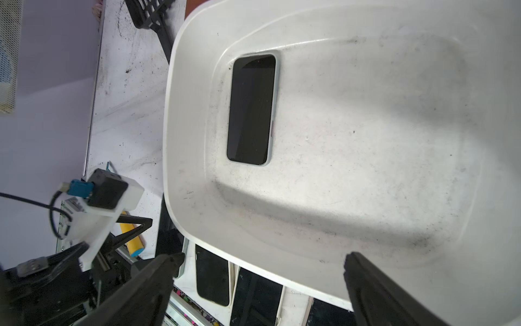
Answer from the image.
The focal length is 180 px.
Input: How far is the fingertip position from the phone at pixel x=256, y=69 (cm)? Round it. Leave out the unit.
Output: 25
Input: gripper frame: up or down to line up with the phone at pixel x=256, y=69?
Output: up
